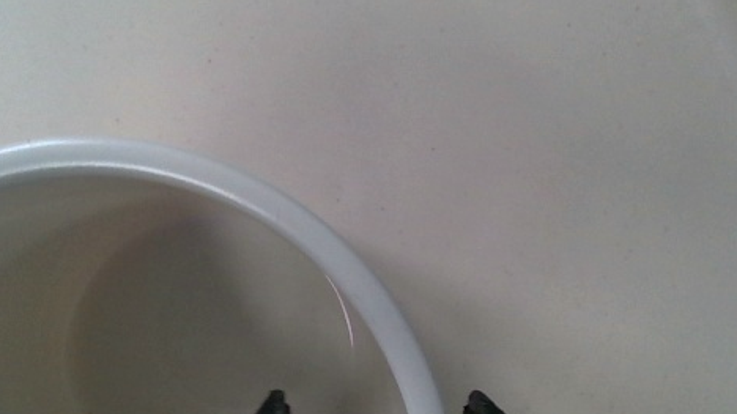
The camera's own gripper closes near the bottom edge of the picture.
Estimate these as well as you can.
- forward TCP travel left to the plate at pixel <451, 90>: 88 mm
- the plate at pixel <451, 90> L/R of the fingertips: right
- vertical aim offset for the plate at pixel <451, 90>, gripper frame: up 28 mm
